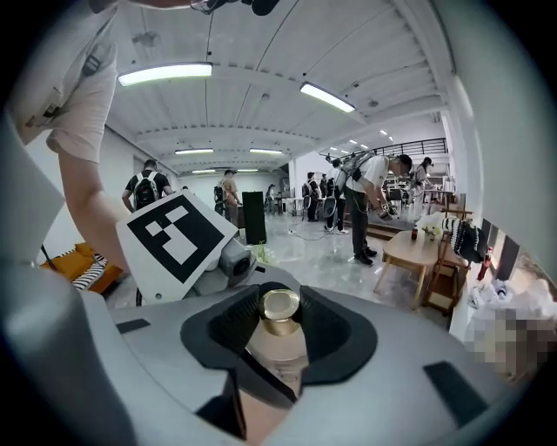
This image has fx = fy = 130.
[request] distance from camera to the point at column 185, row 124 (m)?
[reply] It's about 2.286 m away.
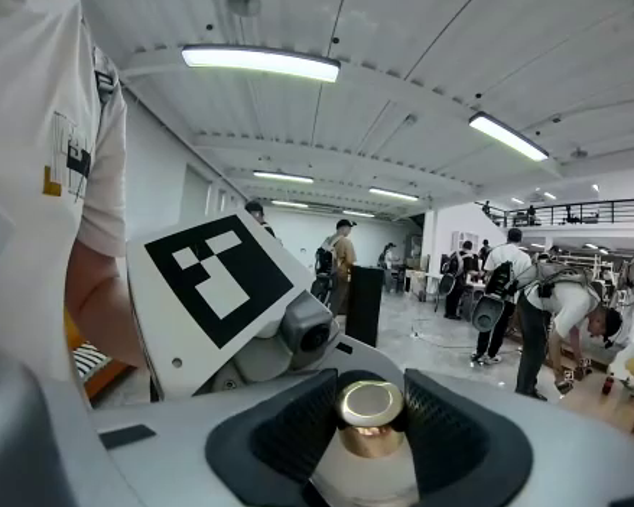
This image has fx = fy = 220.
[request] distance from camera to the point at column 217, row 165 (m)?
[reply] It's about 4.505 m away.
